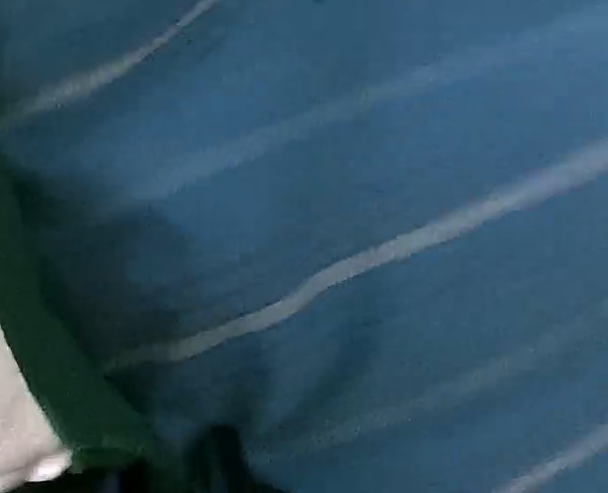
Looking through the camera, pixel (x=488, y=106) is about 11.0 cm away.
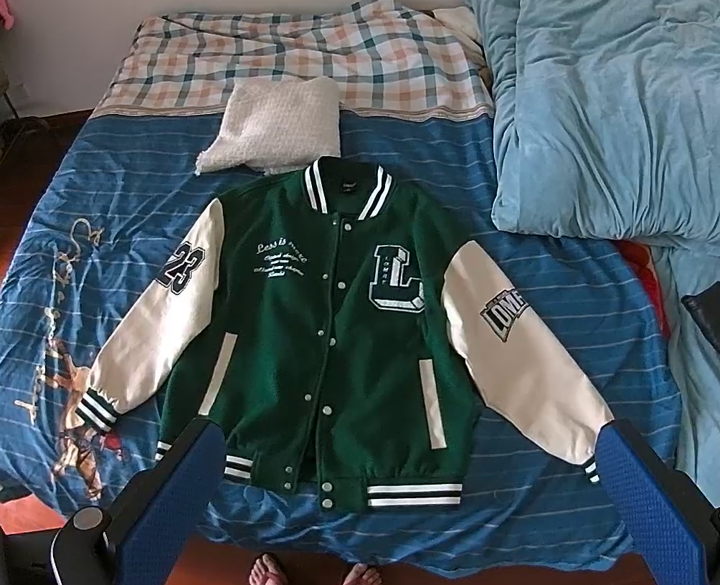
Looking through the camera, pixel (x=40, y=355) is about 87.4 cm away.
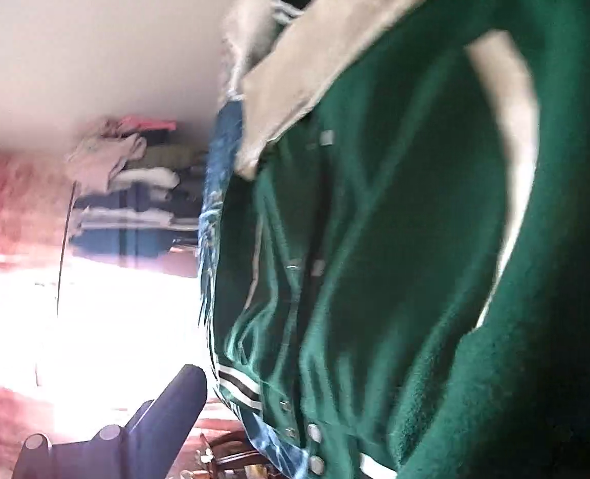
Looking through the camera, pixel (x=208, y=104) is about 180.9 cm away.
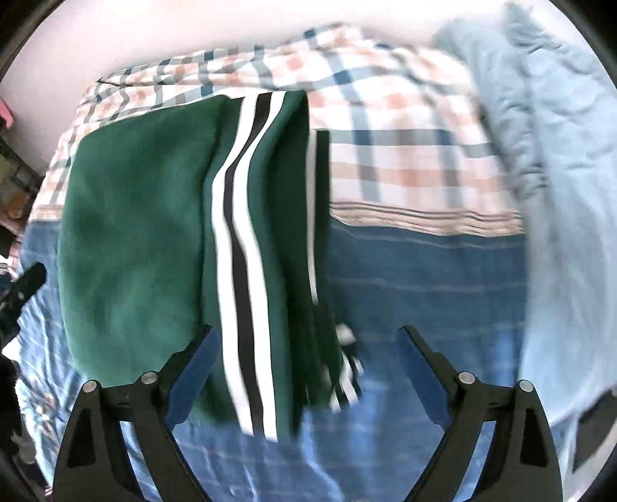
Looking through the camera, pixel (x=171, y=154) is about 17.8 cm away.
